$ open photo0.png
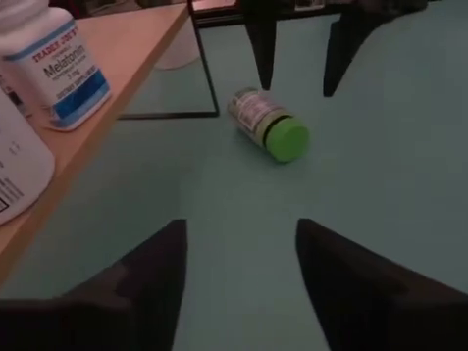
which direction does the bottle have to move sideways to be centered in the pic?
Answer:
Right
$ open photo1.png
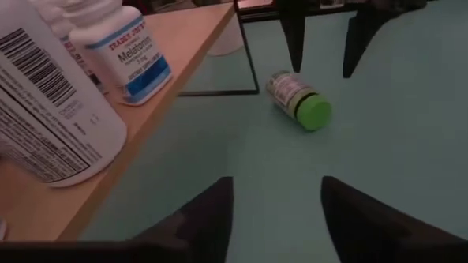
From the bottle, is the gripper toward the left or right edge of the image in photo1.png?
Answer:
Right
